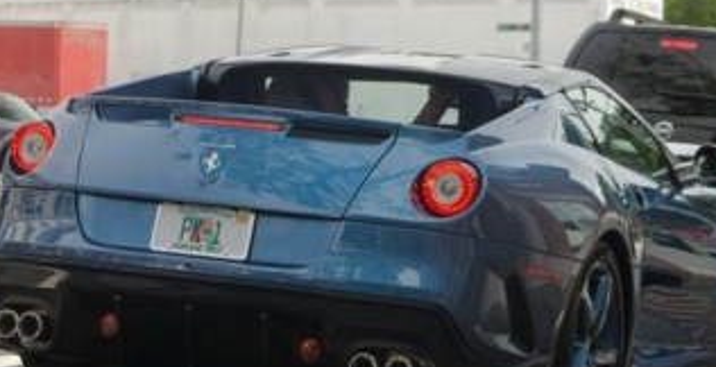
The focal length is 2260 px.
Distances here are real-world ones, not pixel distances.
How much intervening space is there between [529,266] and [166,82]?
6.69 feet

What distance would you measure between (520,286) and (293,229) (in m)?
0.78

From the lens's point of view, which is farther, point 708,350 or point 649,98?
point 649,98

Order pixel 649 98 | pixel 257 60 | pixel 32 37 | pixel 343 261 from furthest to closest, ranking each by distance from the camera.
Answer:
pixel 32 37 → pixel 649 98 → pixel 257 60 → pixel 343 261

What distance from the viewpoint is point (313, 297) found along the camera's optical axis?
23.9 feet

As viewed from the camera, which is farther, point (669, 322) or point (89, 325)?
point (669, 322)

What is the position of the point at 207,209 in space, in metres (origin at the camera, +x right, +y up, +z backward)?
(-0.50, -0.09, -7.50)

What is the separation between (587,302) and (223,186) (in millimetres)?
1412

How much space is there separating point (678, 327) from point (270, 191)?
251 centimetres

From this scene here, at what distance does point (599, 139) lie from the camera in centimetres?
874

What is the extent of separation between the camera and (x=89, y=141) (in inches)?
307

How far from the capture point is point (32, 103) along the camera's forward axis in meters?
53.6

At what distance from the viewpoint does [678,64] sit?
1525 centimetres

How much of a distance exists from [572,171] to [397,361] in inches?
42.3

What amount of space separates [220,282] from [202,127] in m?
0.57

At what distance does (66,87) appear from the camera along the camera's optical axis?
52.7 m

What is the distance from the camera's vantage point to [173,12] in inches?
2603

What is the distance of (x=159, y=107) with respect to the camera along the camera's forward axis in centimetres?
780

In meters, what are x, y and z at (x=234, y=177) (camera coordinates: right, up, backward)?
(-0.41, 0.02, -7.50)

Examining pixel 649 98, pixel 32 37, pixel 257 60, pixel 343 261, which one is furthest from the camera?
pixel 32 37

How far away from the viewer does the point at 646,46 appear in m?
15.4

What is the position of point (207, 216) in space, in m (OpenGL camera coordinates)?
(-0.50, -0.11, -7.50)
